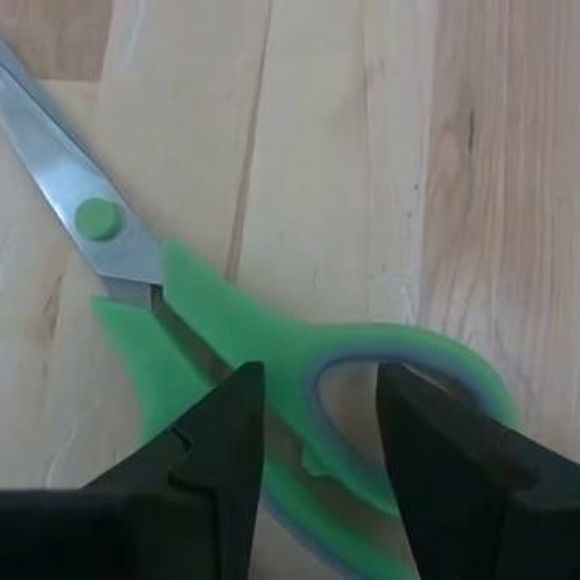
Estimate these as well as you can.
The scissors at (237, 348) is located 0.02 meters from the end effector's fingertips.
